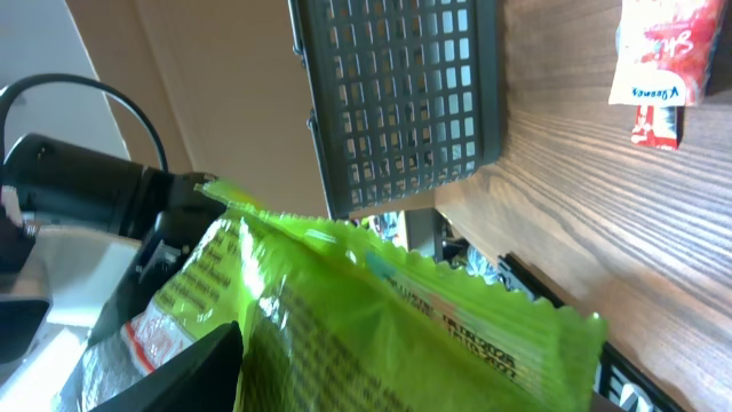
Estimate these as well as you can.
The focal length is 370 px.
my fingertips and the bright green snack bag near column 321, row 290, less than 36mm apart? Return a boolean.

true

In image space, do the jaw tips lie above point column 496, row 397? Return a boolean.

true

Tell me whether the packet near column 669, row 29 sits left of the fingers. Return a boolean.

false

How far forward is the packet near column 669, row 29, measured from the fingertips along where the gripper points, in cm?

19.4cm

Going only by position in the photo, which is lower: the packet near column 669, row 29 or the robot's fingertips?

the robot's fingertips

